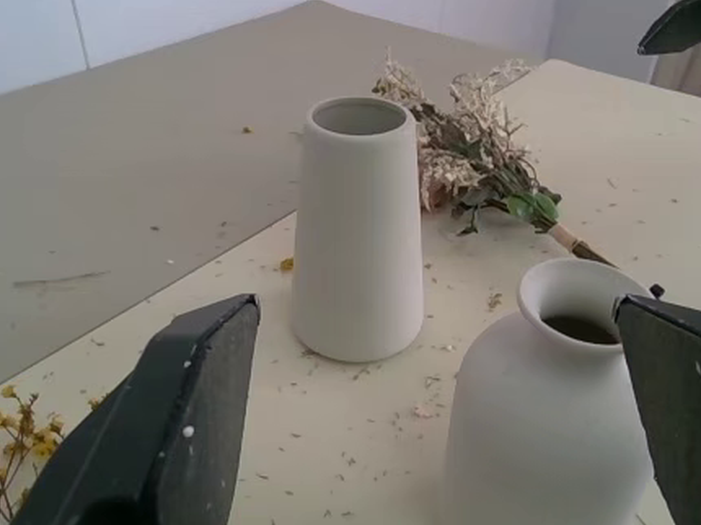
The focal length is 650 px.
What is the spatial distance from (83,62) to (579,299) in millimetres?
684

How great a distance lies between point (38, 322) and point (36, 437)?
106 millimetres

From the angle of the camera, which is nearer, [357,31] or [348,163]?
[348,163]

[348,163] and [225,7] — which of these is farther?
[225,7]

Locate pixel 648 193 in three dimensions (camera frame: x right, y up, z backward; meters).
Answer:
(0.256, 0.060, -0.543)

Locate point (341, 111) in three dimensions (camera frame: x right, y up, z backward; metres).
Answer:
(-0.004, 0.080, -0.342)

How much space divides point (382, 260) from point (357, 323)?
0.137ft

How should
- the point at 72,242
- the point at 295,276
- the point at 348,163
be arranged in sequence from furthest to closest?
the point at 72,242, the point at 295,276, the point at 348,163

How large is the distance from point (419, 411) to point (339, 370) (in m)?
0.053

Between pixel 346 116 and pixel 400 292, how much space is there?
0.330ft

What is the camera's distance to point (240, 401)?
93 millimetres

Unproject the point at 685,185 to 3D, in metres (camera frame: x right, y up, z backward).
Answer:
(0.295, 0.068, -0.554)

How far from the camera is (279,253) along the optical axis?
46.8cm

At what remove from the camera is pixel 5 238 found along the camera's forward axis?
0.478 m

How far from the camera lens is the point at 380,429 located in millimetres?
342

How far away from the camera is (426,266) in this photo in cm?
45.8

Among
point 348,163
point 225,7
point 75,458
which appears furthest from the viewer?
point 225,7

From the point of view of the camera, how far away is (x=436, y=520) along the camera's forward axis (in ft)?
0.979

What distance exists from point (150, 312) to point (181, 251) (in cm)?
6.4

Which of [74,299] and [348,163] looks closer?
[348,163]

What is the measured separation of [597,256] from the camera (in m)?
0.446

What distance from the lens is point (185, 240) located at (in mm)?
477

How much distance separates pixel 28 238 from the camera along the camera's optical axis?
47.6 cm
